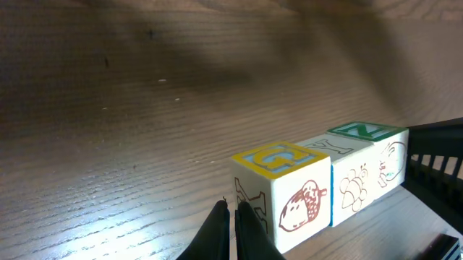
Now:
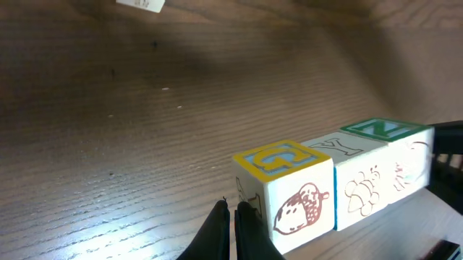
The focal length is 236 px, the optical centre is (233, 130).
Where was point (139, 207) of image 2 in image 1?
[136, 203]
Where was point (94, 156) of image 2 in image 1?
[88, 150]
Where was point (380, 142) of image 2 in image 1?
moved
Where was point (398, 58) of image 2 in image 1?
[400, 50]
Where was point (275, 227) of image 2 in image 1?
[280, 225]
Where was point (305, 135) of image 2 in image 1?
[306, 129]
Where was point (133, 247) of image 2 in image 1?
[130, 244]
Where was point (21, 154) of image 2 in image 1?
[10, 148]
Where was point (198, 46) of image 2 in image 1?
[196, 36]
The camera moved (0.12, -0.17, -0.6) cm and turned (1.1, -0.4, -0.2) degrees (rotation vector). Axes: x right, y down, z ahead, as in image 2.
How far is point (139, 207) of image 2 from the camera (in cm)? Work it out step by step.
Same point in image 1: (136, 203)
Lens distortion: small
With the camera's turn undone = (136, 203) rotated by (-1.1, 0.4, 0.2) degrees = (137, 207)
Parallax in x = 137 − 139 = -2 px, too small to triangulate
Estimated depth ≈ 17.1 cm
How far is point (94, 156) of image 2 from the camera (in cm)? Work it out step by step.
Same point in image 1: (88, 150)
Lens distortion: small
With the camera's turn undone = (88, 150) rotated by (-1.1, 0.4, 0.2) degrees = (90, 154)
Parallax in x = 90 − 94 = -4 px, too small to triangulate
Estimated depth ≈ 15.8 cm
